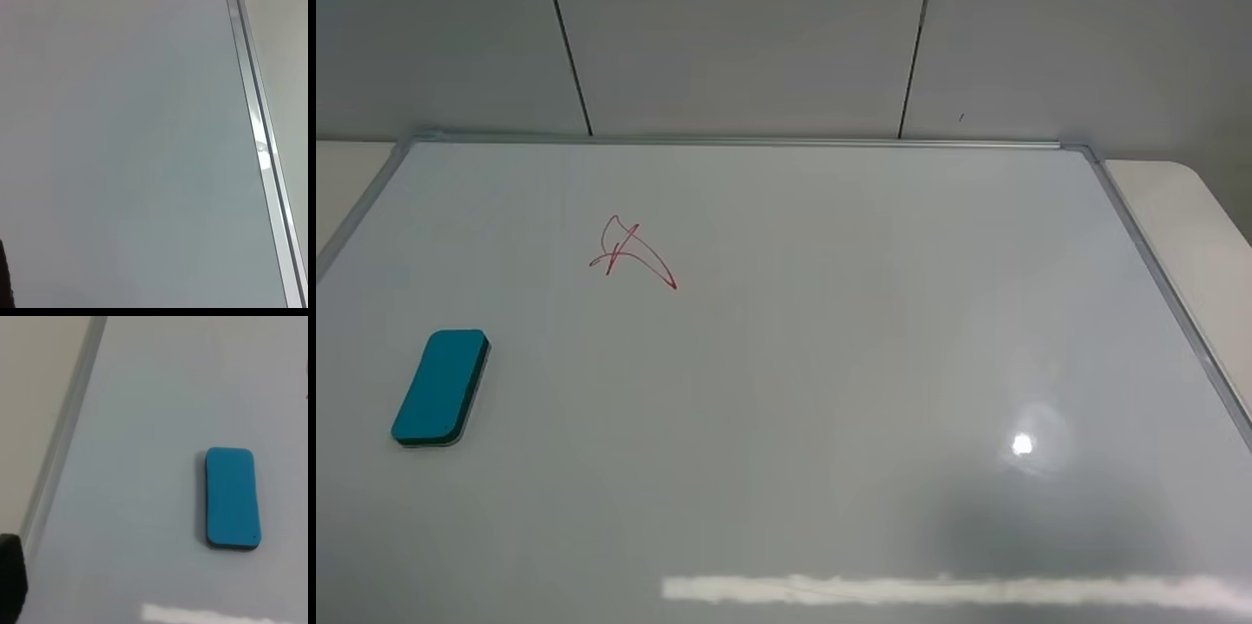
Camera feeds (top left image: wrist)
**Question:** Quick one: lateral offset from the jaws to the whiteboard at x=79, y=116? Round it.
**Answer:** Left by 11 cm

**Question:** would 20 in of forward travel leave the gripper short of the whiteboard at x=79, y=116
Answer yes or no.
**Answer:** No

